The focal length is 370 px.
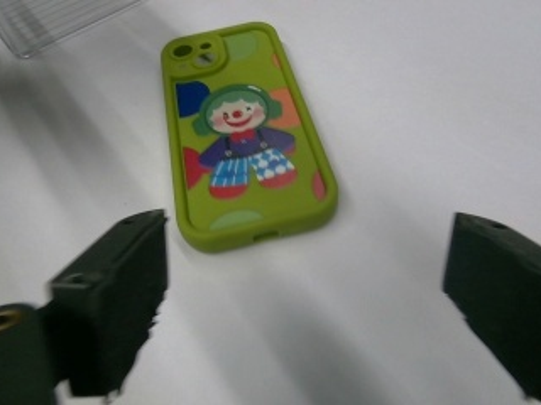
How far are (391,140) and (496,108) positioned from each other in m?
0.062

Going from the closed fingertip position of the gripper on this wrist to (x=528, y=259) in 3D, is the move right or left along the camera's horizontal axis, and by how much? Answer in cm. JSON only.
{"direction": "right", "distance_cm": 4.0}

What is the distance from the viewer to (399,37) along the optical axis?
23.8 centimetres

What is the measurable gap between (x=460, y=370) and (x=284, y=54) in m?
0.184

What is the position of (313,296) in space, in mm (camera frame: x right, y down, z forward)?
(18, 39, 154)

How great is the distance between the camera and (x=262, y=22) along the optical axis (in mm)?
240

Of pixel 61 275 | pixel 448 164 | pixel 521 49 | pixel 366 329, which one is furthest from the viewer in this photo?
pixel 521 49

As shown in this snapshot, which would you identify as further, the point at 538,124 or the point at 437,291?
the point at 538,124

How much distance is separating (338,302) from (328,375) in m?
0.028

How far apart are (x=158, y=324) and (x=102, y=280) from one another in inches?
3.96

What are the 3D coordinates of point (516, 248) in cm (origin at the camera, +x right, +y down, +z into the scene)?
(4.9, 0.9, 7.3)

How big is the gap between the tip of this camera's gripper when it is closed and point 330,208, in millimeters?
57

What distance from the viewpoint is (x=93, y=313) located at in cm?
6.1

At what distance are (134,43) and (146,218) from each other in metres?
0.221

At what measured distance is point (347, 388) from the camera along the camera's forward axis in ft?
0.443

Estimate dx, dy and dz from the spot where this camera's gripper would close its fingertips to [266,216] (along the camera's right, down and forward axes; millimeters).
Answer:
(-11, 0, 52)

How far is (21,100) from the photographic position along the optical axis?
0.795 ft

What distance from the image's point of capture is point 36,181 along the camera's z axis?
20.4cm

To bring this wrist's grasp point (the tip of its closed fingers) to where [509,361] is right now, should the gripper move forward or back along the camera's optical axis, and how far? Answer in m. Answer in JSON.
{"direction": "back", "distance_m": 0.039}

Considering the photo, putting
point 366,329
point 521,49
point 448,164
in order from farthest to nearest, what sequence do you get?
point 521,49 > point 448,164 > point 366,329

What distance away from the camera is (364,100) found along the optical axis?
0.212 meters

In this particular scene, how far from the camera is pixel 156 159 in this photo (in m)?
0.203

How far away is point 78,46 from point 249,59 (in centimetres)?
13.8

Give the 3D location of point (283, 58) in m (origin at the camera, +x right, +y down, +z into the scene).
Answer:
(0.007, -0.086, 0.218)

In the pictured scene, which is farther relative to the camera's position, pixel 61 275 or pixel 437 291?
pixel 437 291

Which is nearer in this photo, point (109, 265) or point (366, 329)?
point (109, 265)

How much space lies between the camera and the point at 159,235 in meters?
0.087
